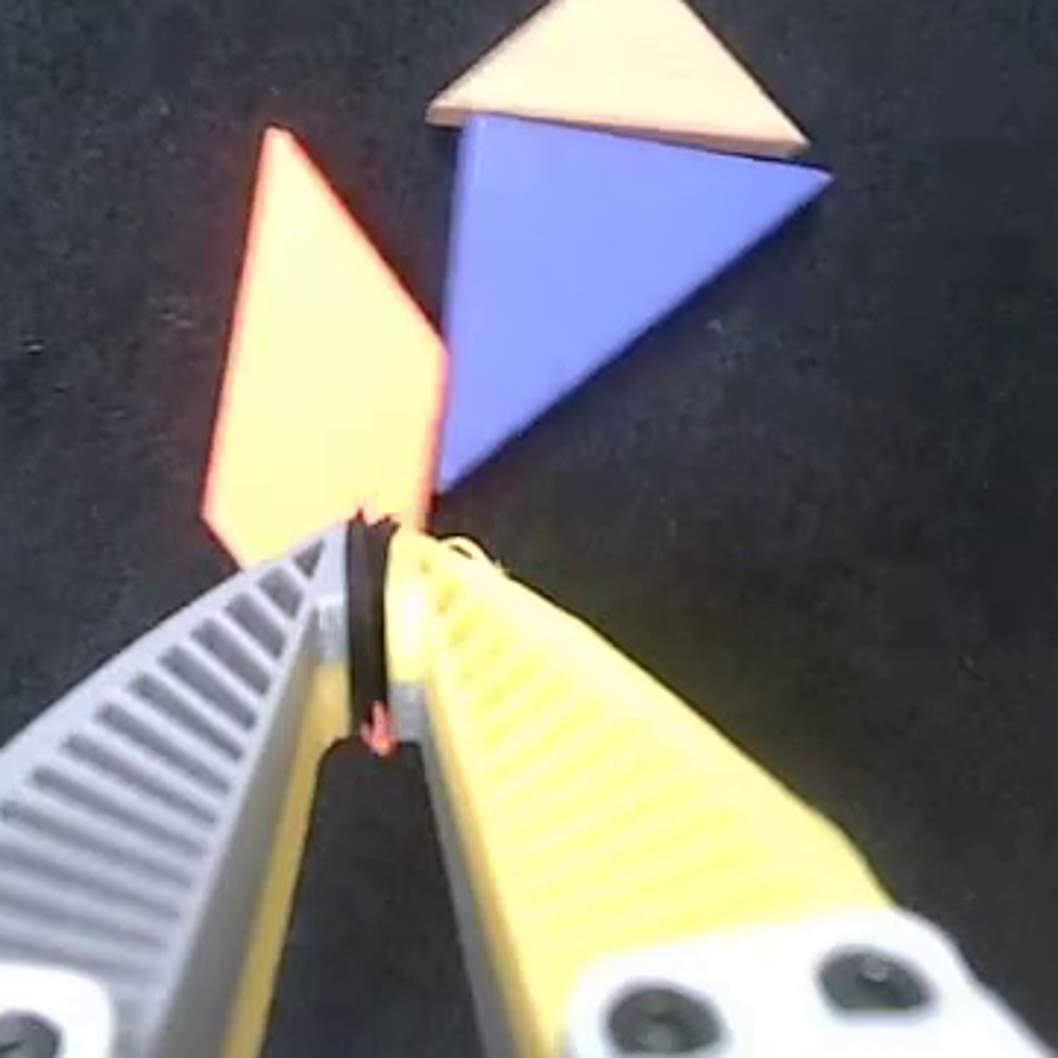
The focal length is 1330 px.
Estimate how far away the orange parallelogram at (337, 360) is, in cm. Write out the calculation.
True span: about 2.6 cm
Edges: (225, 343), (443, 376)
Apparent span = sqrt((443 - 225)^2 + (376 - 343)^2) = 220 px
Depth = focal length * true span / apparent span = 1330 * 2.6 / 220 = 15.7 cm
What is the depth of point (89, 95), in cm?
16.7
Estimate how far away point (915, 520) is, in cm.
17.5
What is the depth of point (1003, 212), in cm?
18.3
